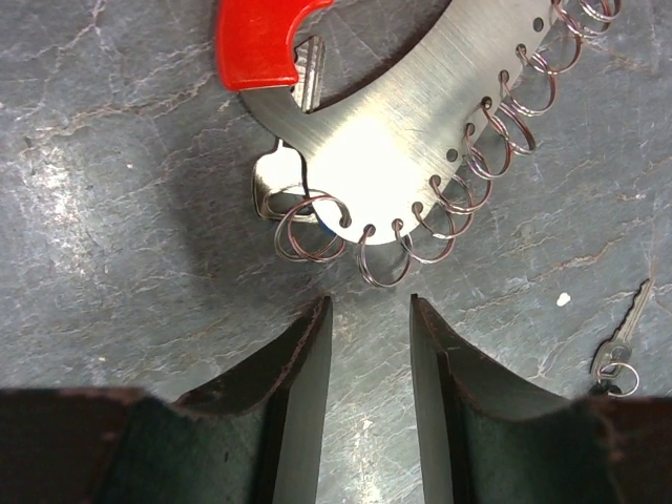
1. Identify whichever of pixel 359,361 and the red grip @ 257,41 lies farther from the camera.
pixel 359,361
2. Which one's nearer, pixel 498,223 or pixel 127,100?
pixel 127,100
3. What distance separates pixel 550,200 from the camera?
about 16.9 cm
